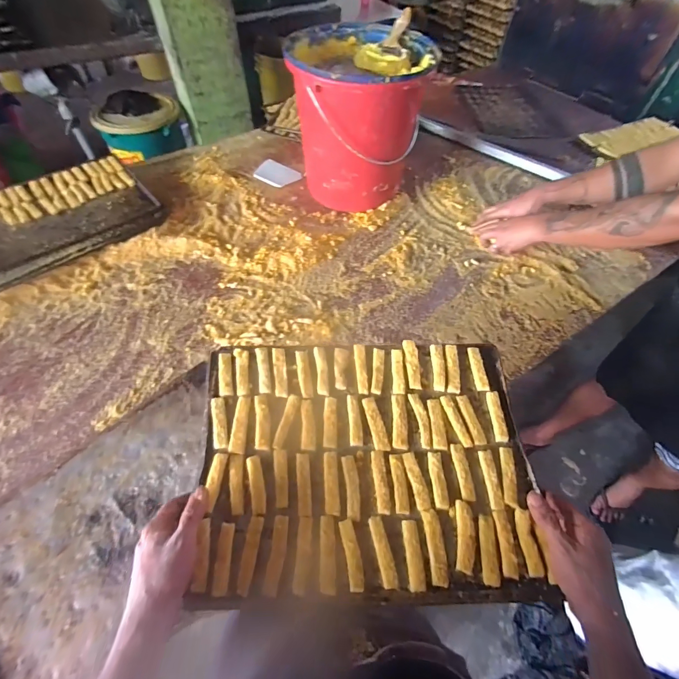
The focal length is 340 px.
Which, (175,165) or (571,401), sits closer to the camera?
(175,165)

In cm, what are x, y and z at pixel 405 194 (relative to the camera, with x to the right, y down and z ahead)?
(20.1, -43.7, 102.7)

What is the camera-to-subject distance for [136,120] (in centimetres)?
177.4

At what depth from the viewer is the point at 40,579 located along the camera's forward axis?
47.9 centimetres

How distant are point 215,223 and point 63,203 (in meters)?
0.401

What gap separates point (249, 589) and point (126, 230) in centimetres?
85.1

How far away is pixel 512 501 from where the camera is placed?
1.394 ft

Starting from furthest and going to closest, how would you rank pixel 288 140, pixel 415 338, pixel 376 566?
1. pixel 288 140
2. pixel 415 338
3. pixel 376 566

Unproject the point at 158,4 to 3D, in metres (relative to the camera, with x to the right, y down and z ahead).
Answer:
(-0.801, -1.478, 1.501)

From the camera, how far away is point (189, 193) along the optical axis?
101.4 cm

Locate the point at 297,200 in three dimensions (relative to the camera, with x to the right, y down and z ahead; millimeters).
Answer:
(-126, -415, 1019)

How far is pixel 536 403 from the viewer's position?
59.81 inches

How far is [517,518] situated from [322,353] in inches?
13.12

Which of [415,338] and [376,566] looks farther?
[415,338]

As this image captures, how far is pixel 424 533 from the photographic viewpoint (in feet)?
1.338

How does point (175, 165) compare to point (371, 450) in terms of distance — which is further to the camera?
point (175, 165)

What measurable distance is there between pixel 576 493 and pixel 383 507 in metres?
1.306

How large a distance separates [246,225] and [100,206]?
0.390m

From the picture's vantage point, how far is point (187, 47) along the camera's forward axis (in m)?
1.579

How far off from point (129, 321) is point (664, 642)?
152.6 cm

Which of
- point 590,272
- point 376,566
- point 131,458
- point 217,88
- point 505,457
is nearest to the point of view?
point 376,566

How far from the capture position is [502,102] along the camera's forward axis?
55.93 inches

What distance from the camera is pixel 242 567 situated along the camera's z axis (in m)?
0.385
